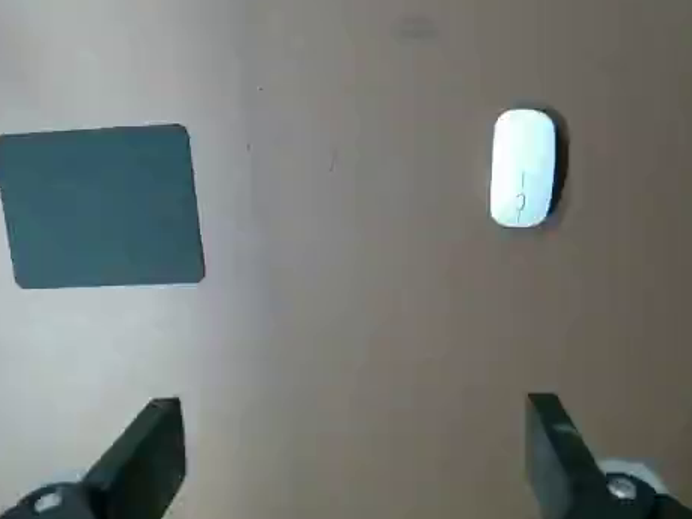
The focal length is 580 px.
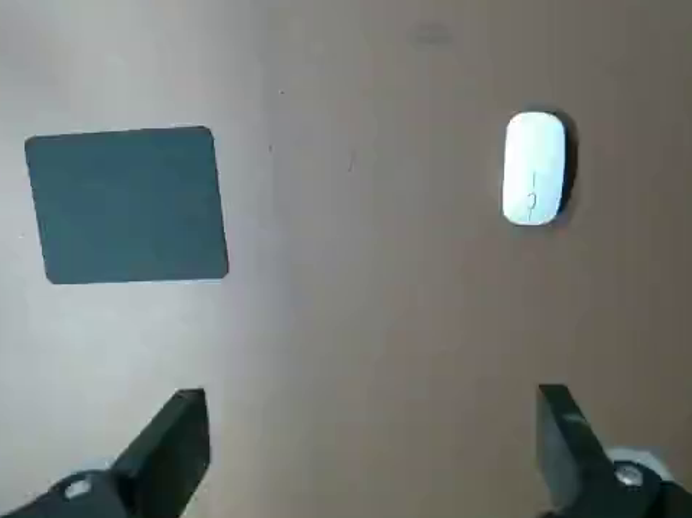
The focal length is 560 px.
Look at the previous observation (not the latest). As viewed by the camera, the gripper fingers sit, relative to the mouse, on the left.
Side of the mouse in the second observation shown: right.
